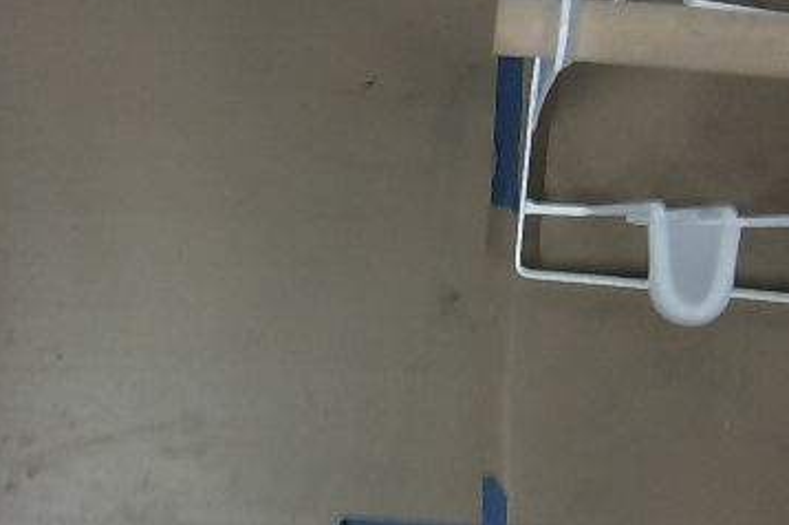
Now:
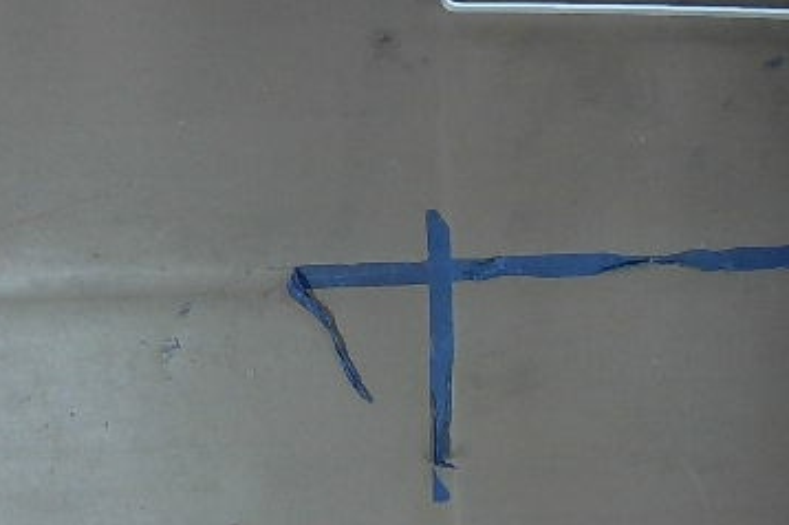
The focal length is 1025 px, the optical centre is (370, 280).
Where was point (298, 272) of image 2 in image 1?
[345, 524]
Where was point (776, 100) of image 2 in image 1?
out of view
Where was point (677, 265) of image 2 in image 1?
out of view
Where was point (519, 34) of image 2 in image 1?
[597, 301]
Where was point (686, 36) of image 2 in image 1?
[785, 319]
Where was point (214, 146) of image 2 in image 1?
[270, 387]
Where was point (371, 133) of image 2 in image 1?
[432, 389]
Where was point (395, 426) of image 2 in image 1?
out of view
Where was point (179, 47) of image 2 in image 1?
[243, 285]
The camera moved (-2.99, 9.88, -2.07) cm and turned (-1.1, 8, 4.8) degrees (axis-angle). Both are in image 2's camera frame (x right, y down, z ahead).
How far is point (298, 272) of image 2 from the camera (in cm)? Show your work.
Same point in image 1: (345, 524)
Lens distortion: small
Without the rotation = (345, 524) rotated by (1.1, -8, -4.8) degrees = (221, 513)
Disparity in y = 513 - 272 = 241 px
Pixels from centre = 513 - 280 = 233 px
Depth = (focal length * move down - pixels from centre * move ahead) / disparity = (1025 * 9.88 - 233 * (-2.07)) / 241 = (10127 - (-482.31)) / 241 = 10609.31 / 241 = 44.0 cm
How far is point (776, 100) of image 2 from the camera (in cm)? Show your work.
Same point in image 1: out of view, so can't triangulate
Estimated depth: about 43.6 cm
